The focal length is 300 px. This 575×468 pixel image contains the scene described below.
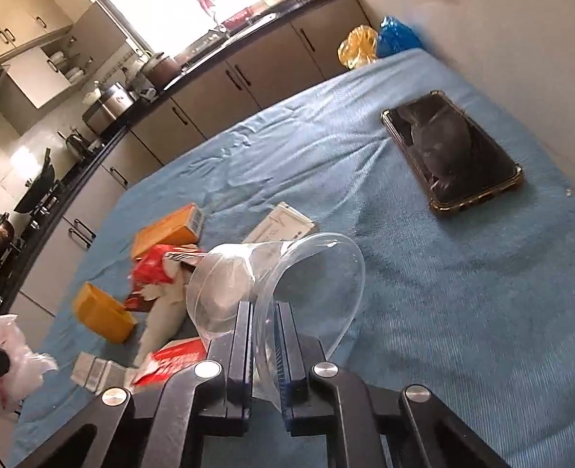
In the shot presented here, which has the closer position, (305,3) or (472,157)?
(472,157)

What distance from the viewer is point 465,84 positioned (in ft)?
0.879

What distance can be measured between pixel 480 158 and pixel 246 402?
227 mm

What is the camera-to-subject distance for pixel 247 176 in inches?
14.39

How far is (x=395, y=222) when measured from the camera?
0.209 meters

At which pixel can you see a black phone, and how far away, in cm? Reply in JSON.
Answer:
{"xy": [453, 151], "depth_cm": 21.2}

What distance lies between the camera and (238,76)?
1.325 metres

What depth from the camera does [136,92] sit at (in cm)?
160.8

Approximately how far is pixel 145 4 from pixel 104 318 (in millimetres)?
2197

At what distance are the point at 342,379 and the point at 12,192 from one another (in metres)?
1.938

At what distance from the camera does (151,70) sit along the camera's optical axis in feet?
5.109

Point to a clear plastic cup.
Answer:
(278, 280)

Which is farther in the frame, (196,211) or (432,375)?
(196,211)

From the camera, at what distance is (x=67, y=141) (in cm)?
152.7

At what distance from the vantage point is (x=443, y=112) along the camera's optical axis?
24.8cm

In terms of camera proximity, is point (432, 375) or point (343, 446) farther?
point (432, 375)

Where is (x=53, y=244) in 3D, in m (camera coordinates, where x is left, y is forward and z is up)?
(0.934, 0.934, -0.045)

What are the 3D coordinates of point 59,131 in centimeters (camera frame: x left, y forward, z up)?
(157.1, 154.9, 72.7)

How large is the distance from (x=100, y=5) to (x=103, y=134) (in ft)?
3.365
